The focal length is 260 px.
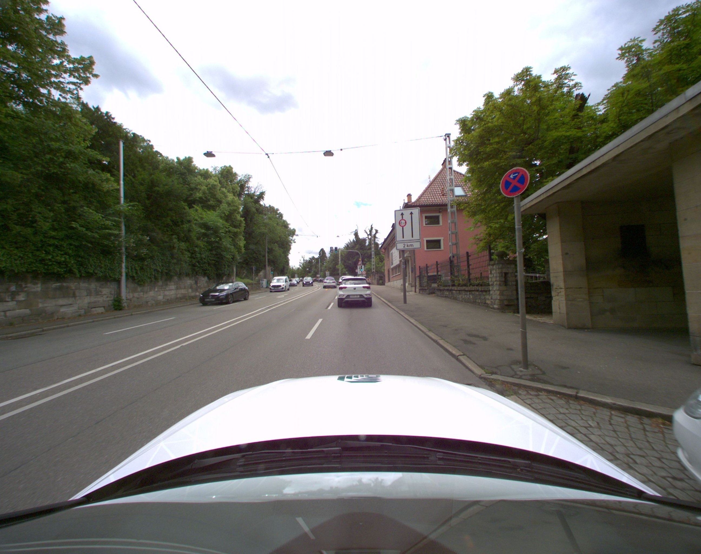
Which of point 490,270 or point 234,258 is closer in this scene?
point 490,270

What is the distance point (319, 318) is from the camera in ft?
31.7

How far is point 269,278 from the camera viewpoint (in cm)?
4324

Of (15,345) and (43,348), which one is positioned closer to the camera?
(43,348)

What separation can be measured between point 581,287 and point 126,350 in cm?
1056

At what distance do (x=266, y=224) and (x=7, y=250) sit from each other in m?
39.2

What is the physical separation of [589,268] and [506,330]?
2.61m

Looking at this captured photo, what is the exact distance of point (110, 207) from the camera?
12723 mm

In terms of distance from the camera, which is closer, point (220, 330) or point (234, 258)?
point (220, 330)

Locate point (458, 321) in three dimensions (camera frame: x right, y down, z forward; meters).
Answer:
(2.96, 1.32, 7.55)

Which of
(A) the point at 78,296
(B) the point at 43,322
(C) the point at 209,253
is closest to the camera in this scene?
(B) the point at 43,322

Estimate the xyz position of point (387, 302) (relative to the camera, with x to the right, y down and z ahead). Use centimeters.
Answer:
(175, 142, 1422)

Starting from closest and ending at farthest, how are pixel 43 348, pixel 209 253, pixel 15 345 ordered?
1. pixel 43 348
2. pixel 15 345
3. pixel 209 253

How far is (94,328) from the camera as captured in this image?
912 cm

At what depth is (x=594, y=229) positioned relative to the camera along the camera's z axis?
6.41 m

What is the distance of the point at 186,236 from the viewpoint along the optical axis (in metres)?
18.4

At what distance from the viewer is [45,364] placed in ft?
16.3

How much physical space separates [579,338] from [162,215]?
20.9 meters

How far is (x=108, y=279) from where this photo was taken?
1297 cm

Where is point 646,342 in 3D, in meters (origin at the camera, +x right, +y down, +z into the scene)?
(5.19, 1.17, 4.67)

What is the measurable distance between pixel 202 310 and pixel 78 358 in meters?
8.81

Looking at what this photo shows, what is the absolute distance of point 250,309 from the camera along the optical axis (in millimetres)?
13013

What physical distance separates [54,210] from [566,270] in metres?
17.9
